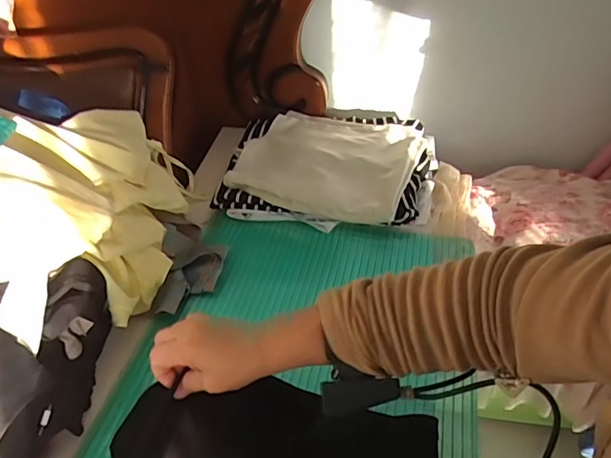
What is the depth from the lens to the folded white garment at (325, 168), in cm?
85.0
